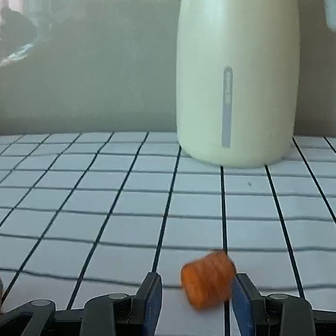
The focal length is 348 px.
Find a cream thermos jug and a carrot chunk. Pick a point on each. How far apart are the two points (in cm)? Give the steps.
Cream thermos jug: at (237, 40), depth ≈ 29.4 cm
Carrot chunk: at (208, 286), depth ≈ 19.0 cm
Offset across the image ≈ 19.6 cm
Depth offset = 29.4 − 19.0 = 10.4 cm
Straight-line distance = √(offset across the image² + depth offset²) = √(19.6² + 10.4²) = 22.2 cm
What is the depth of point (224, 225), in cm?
26.9
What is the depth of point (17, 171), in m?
0.35
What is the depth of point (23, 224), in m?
0.27
